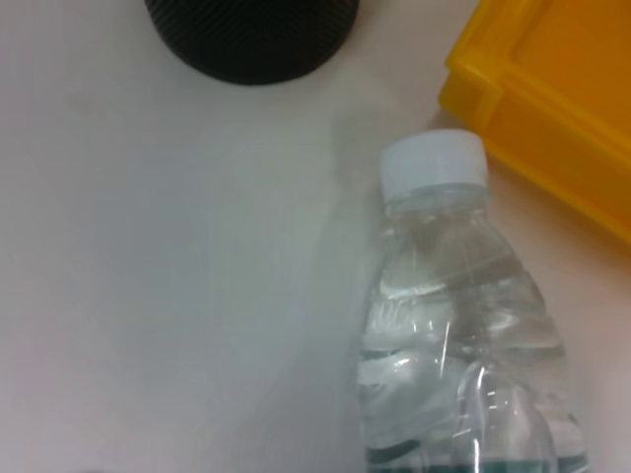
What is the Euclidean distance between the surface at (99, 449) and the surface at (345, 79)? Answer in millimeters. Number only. 149
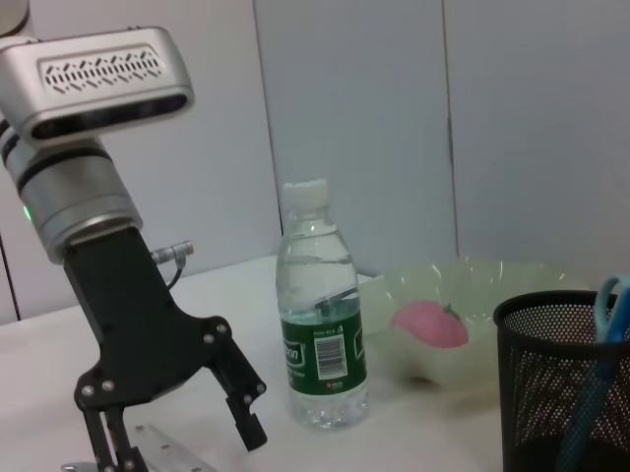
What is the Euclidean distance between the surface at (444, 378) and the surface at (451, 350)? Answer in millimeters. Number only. 32
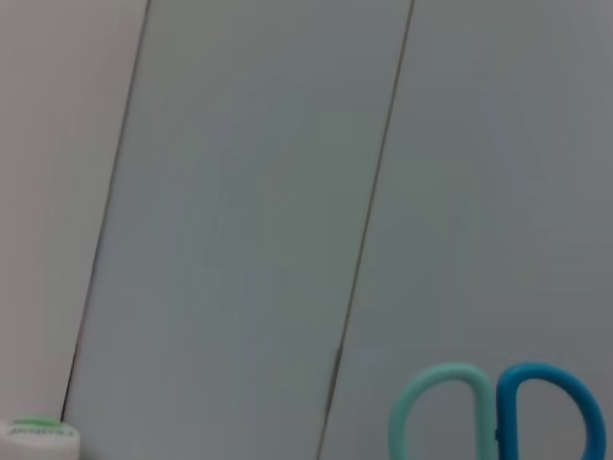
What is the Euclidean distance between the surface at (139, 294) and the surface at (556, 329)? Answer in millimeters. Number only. 455
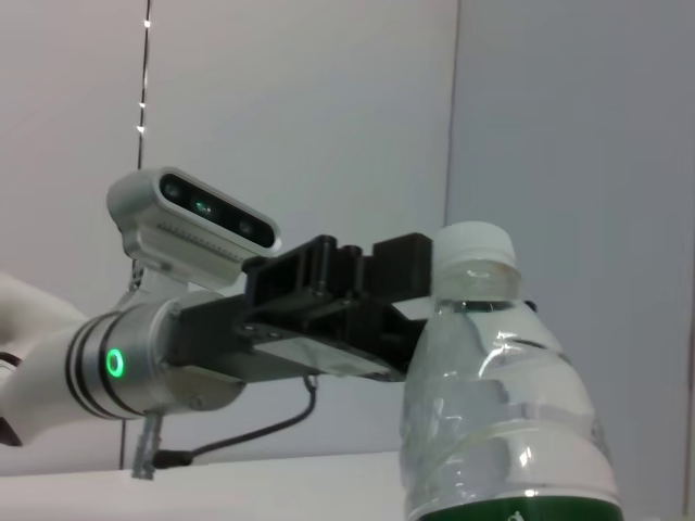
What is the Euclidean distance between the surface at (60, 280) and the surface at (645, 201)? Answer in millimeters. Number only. 601
